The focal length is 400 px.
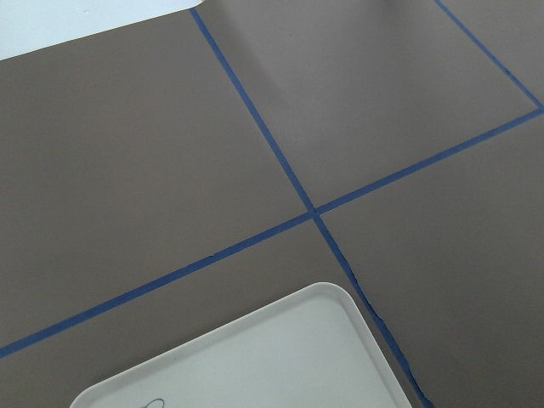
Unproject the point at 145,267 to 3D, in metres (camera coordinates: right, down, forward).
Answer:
(-0.142, 0.068, 0.443)

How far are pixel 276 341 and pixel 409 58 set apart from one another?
47.0 cm

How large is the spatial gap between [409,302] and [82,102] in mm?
489

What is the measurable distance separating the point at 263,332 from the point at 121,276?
0.17 metres

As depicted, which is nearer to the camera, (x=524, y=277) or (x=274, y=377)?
(x=274, y=377)

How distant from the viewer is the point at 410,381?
410mm

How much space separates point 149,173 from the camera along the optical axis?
49.4cm

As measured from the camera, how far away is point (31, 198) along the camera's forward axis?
469 millimetres

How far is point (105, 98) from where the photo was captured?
541mm

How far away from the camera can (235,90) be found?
0.56 m

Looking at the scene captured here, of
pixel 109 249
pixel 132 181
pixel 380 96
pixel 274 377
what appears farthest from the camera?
pixel 380 96

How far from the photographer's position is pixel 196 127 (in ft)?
1.74

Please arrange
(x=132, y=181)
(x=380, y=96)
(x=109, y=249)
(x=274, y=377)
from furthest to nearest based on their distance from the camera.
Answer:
(x=380, y=96) > (x=132, y=181) > (x=109, y=249) > (x=274, y=377)

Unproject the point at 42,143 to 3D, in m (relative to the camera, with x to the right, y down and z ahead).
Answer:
(-0.293, -0.080, 0.503)

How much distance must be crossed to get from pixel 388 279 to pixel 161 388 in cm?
26.9

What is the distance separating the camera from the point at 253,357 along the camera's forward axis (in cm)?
40.8

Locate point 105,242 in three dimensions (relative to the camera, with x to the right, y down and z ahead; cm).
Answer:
(-19.0, 4.2, 45.2)

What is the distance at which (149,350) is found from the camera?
40.5cm

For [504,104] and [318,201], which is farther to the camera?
[504,104]

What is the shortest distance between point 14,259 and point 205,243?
0.21m

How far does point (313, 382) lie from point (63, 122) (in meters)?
0.44

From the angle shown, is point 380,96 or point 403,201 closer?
point 403,201

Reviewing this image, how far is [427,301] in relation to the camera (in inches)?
17.63
